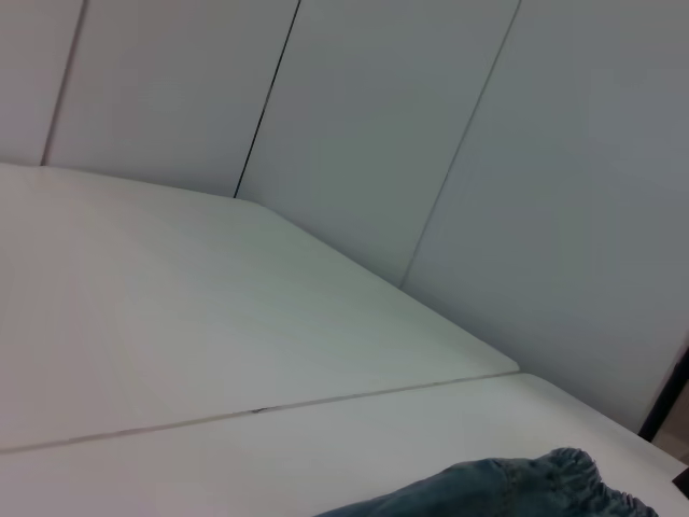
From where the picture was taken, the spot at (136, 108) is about 96.6 cm away.
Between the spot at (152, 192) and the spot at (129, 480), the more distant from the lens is the spot at (152, 192).
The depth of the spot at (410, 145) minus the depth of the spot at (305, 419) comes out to 51.2 cm.
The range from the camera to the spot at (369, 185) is 105.8 cm.
